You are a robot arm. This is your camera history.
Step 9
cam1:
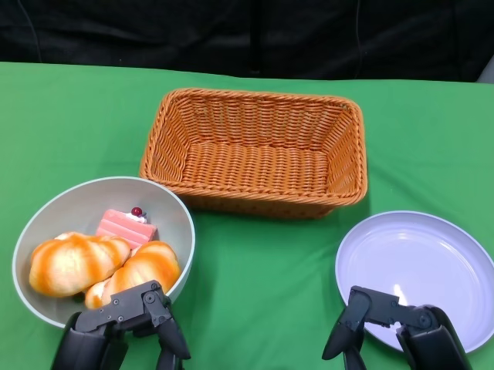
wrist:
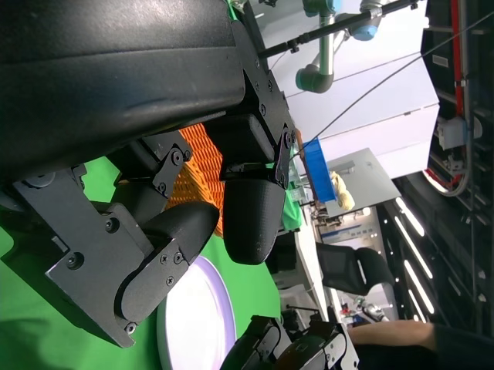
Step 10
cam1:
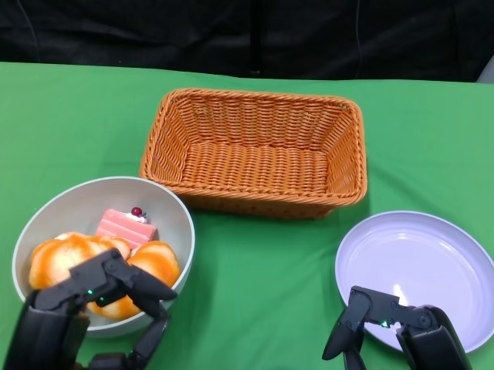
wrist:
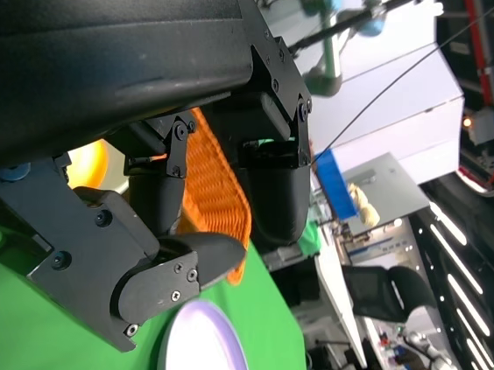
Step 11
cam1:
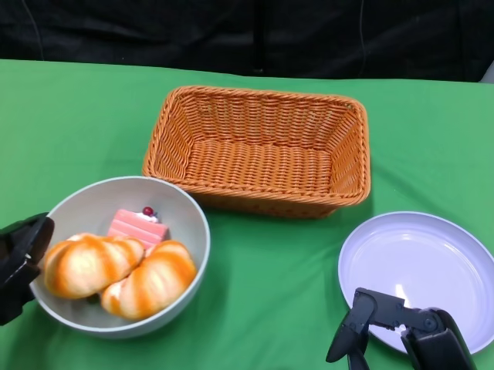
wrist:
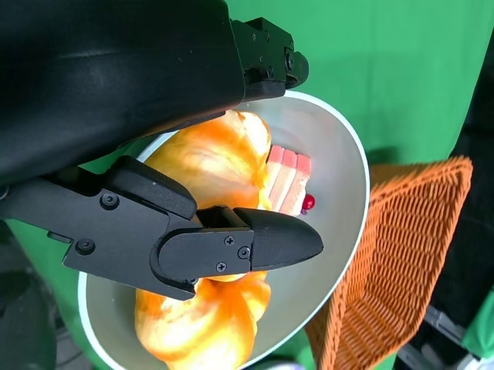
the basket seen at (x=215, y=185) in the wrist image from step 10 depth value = 0.55 metres
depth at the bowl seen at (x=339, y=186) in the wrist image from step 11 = 0.24 metres
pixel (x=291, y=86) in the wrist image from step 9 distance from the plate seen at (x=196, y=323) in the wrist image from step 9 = 1.75 metres
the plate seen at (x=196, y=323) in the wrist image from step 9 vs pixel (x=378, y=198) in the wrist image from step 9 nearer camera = the plate seen at (x=196, y=323) in the wrist image from step 9
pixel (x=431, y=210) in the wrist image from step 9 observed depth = 4.81 metres
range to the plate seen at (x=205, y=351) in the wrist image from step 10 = 0.45 metres
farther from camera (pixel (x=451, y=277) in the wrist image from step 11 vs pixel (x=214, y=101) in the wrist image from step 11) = pixel (x=451, y=277) in the wrist image from step 11
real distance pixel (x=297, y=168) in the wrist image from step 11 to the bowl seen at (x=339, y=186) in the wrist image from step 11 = 0.04 metres
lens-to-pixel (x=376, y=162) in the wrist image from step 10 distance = 1.75 metres
